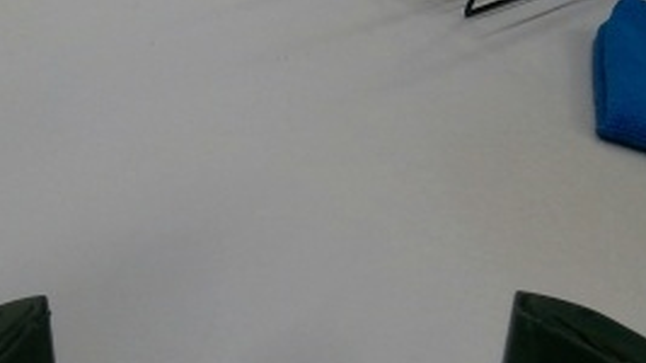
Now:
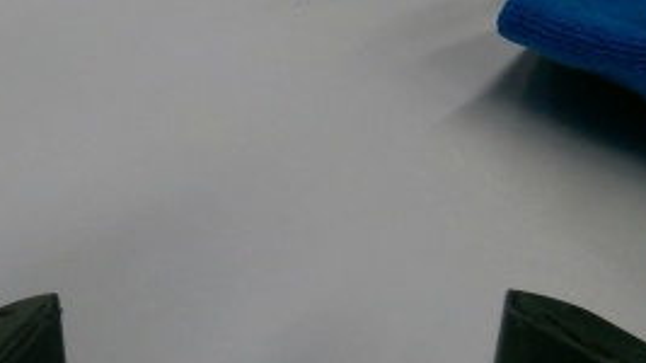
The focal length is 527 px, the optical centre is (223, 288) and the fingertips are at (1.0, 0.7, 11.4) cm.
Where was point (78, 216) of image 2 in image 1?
[75, 244]
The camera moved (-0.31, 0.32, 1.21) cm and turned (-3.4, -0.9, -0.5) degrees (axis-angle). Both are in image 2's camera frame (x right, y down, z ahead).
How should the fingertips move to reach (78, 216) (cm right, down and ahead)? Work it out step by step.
Same point in image 1: (75, 244)
Lens distortion: small
Without the rotation = (75, 244) rotated by (3.4, 0.9, 0.5) degrees = (83, 211)
Shift in x = 83 - 78 = 5 px, too small to triangulate
Depth by eye ~ 18.3 cm
Right of the camera = (x - centre x) * depth / focal length = (78 - 223) * 18.3 / 527 = -5.0 cm
Down from the camera = (y - centre y) * depth / focal length = (216 - 288) * 18.3 / 527 = -2.5 cm
From the fingertips = (right, down, depth) - fingertips = (-5.0, -2.5, 18.3) - (1.0, 0.7, 11.4) = (-6.0, -3.2, 6.9) cm
Between the fingers? no
